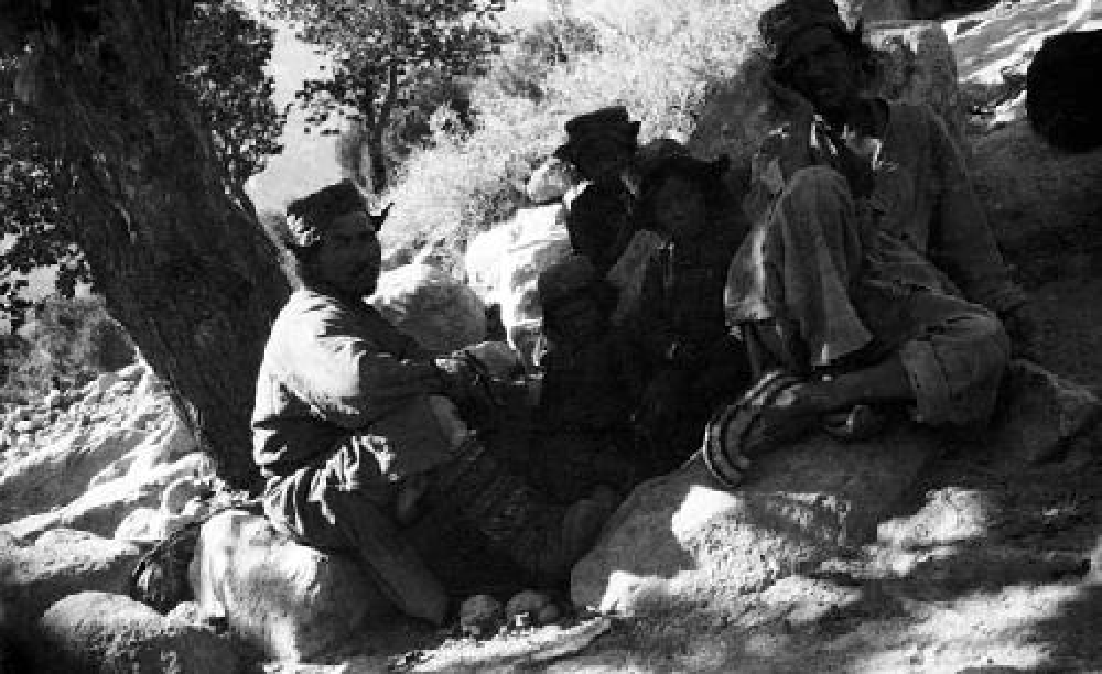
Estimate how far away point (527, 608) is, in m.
3.933
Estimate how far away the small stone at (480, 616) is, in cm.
395.1
